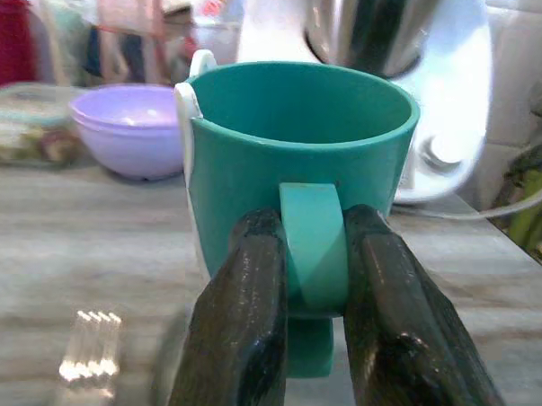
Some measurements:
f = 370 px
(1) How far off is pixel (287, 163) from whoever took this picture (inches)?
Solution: roughly 3.7 in
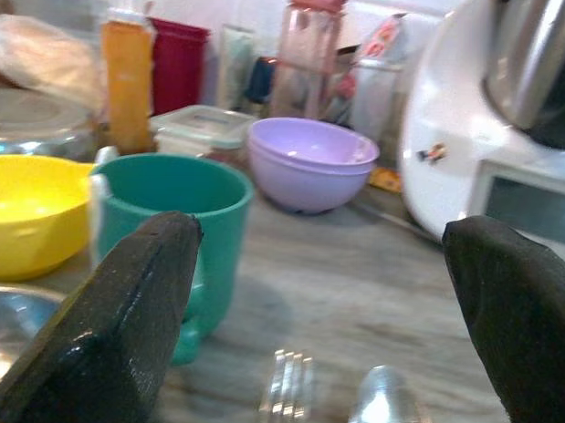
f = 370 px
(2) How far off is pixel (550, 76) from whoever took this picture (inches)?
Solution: roughly 13.8 in
